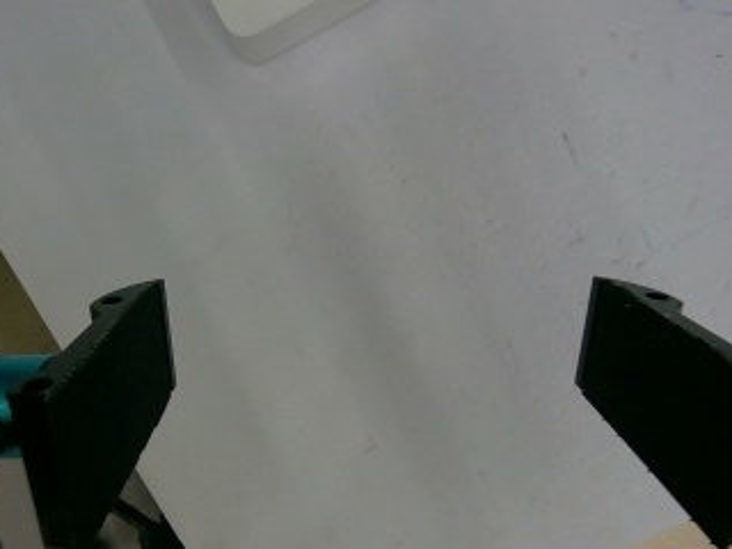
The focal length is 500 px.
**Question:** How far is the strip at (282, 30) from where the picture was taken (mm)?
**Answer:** 185

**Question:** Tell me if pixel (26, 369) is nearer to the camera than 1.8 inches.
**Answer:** No.

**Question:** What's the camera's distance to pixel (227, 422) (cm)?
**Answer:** 22.1

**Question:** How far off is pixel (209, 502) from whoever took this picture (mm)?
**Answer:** 224

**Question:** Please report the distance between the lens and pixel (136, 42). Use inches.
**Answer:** 7.8

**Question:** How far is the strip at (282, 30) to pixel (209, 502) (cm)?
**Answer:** 20.5

